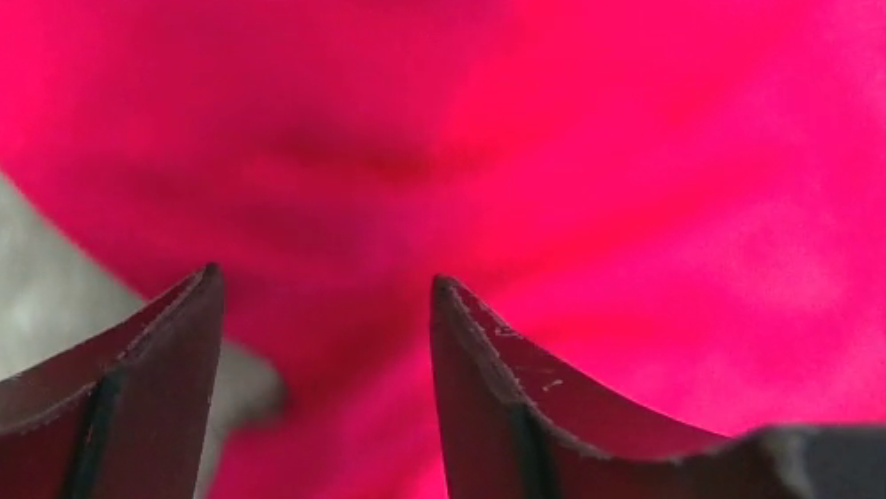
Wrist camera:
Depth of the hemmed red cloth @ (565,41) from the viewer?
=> 18.1 cm
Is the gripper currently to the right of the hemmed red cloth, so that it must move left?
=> no
